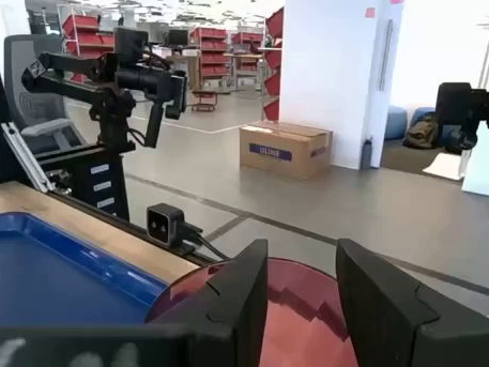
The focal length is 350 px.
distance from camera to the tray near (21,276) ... 0.411 metres
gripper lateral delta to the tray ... Left by 0.314 metres
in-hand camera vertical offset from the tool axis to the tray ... Down by 0.176 metres
